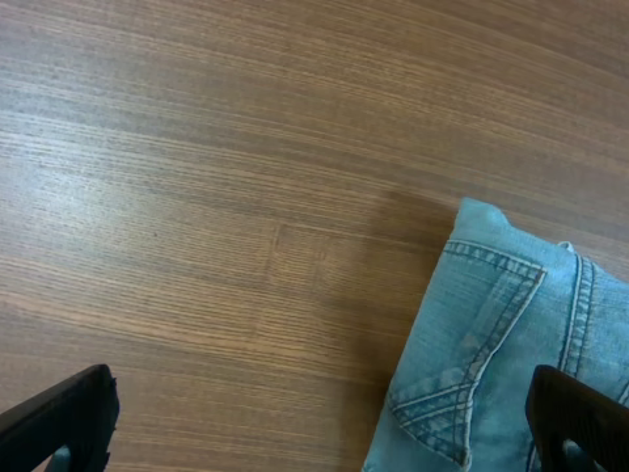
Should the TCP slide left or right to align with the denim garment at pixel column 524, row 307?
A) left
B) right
B) right
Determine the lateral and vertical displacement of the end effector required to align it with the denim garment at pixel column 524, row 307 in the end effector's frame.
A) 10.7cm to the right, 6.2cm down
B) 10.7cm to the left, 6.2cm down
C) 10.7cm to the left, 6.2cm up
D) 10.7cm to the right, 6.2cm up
A) 10.7cm to the right, 6.2cm down
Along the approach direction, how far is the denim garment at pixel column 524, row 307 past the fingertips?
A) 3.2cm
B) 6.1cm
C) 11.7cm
C) 11.7cm
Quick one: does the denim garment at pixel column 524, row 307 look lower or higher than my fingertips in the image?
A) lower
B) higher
B) higher
